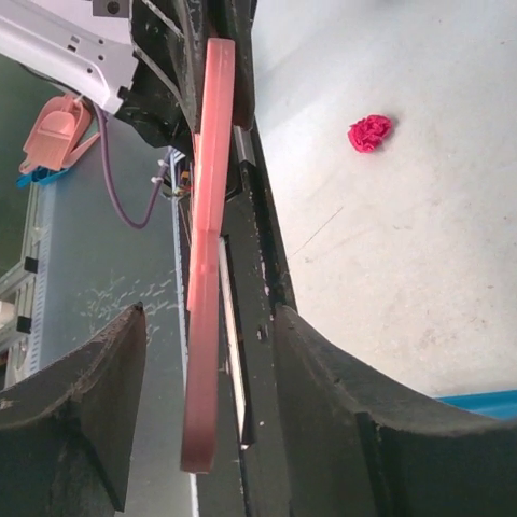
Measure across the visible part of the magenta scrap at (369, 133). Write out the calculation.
Real span ≈ 4.1 cm
Opposite edges: (352, 144), (392, 120)
Span in pixels = √((392 - 352)² + (144 - 120)²) = 47 px
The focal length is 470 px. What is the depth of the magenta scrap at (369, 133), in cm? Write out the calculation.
Depth = focal length × real span / span in pixels = 470 × 4.1 / 47 = 41.0 cm
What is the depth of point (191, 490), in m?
0.454
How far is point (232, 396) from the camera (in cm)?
45.7
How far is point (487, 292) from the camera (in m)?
0.331
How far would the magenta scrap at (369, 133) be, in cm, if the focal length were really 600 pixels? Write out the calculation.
Depth = focal length × real span / span in pixels = 600 × 4.1 / 47 = 52.3 cm
